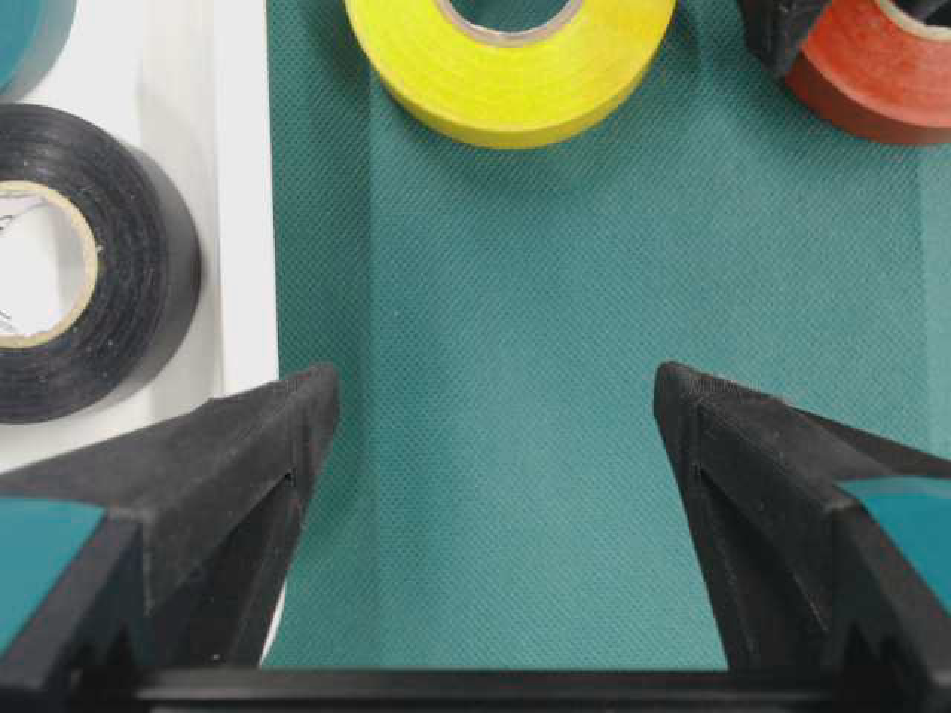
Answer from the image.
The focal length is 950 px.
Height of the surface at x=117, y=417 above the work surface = 0.0 cm
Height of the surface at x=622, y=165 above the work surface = 0.0 cm
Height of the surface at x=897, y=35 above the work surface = 2.0 cm
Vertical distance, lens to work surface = 22.3 cm
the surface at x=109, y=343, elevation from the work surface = 2.4 cm
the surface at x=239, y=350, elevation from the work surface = 4.3 cm
